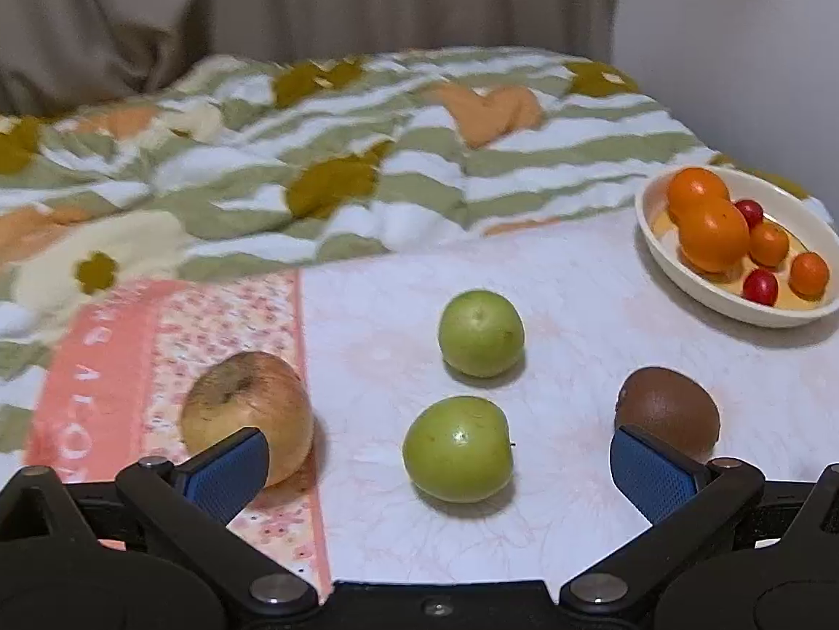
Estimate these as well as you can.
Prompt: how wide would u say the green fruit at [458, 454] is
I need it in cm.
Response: ~5.1 cm

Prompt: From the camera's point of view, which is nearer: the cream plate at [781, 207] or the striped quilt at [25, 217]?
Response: the cream plate

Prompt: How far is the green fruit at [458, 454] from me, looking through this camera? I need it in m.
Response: ~0.244 m

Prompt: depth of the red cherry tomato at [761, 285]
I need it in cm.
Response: ~34.3 cm

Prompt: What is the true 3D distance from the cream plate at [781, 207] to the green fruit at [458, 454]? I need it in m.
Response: ~0.398 m

